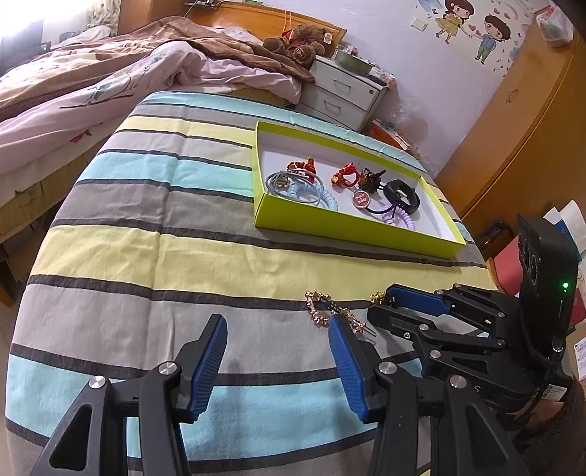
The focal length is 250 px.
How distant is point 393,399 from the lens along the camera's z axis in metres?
0.06

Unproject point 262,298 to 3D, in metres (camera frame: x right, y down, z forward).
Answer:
(-0.021, 0.041, 0.164)

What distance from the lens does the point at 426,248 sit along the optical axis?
265 mm

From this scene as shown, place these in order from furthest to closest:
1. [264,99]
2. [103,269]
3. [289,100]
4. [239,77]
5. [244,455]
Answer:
[289,100], [264,99], [239,77], [103,269], [244,455]

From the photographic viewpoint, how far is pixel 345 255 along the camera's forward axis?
8.78 inches

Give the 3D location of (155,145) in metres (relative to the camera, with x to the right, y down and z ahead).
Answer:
(-0.146, -0.104, 0.227)

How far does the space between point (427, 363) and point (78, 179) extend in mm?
313

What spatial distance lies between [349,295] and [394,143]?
4.877 ft

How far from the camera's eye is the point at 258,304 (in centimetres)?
16.0

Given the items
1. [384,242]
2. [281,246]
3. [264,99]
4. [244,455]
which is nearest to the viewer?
[244,455]

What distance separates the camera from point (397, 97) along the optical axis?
4.496ft

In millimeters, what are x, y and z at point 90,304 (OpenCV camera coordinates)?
(-121, 37, 108)

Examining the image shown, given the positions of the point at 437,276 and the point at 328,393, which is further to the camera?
the point at 437,276

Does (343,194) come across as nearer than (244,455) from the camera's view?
No

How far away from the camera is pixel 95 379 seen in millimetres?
55

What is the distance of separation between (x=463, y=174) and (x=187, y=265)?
140.3cm

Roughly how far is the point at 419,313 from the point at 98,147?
0.72 meters

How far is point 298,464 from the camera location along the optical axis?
0.10 m

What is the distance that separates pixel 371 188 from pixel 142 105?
0.35 meters

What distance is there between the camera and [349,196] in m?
0.29

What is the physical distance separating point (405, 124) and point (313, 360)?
5.744ft

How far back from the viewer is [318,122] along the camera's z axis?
43.1cm

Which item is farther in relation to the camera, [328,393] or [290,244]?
[290,244]
